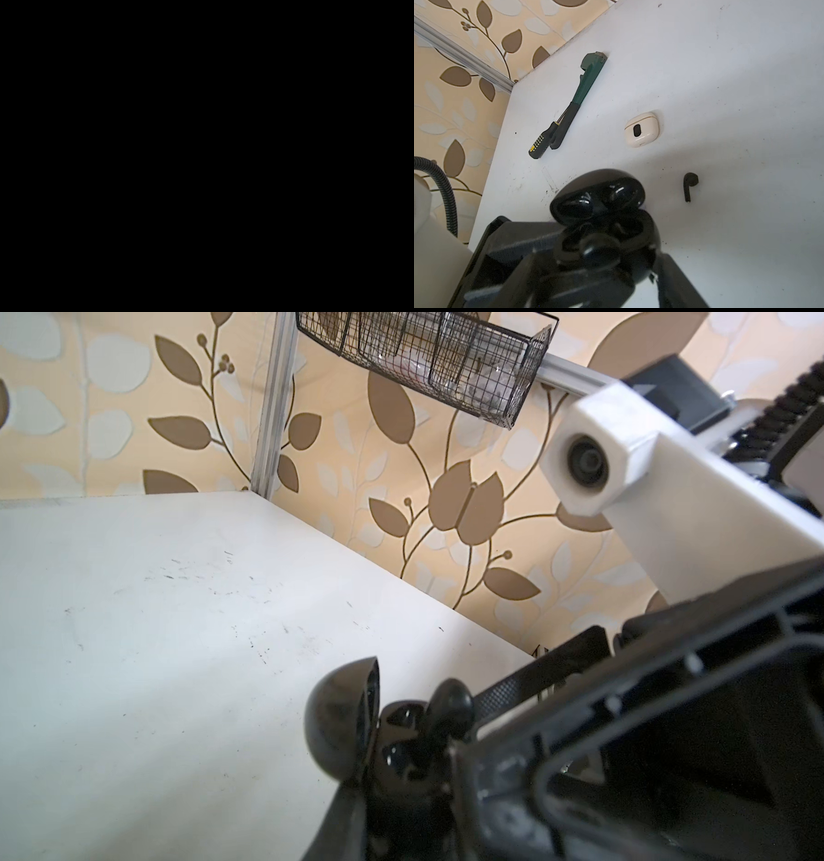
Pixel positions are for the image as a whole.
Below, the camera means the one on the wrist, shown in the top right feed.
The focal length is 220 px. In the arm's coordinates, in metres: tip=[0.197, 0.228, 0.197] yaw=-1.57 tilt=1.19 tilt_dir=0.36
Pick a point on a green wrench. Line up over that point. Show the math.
Green wrench: pixel (584, 85)
Spot straight below the gripper: (595, 266)
Gap right in the image ~ -0.172 m
Gap up in the image ~ 0.353 m
Image right, in the arm's axes = (cos(yaw), sin(yaw)) = (cos(-1.57), sin(-1.57)) = (0.001, -1.000)
Image up, in the arm's axes = (-sin(yaw), cos(yaw)) = (1.000, 0.001)
Move = gap right * image right + gap up * image up = -0.172 * (0.001, -1.000) + 0.353 * (1.000, 0.001) = (0.353, 0.172) m
Goal = tip + move = (0.197, 0.228) + (0.353, 0.172) = (0.550, 0.400) m
Distance to move = sqrt(0.353**2 + 0.172**2) = 0.393 m
Lined up before moving (within 0.02 m)? 0.393 >= 0.02, so no
